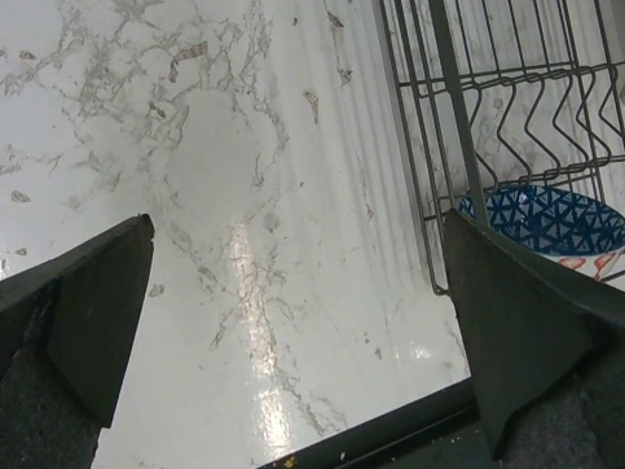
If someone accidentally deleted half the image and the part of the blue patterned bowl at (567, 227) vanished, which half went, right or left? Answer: Right.
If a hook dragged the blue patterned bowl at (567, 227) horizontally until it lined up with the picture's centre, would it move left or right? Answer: Left.
